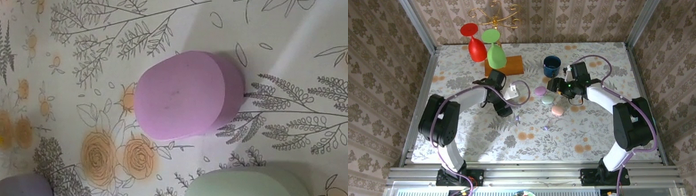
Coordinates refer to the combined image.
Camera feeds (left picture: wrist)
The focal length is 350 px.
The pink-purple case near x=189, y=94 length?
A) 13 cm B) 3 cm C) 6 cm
C)
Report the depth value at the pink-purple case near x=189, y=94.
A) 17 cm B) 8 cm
A)
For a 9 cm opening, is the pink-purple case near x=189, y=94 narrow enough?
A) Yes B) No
A)
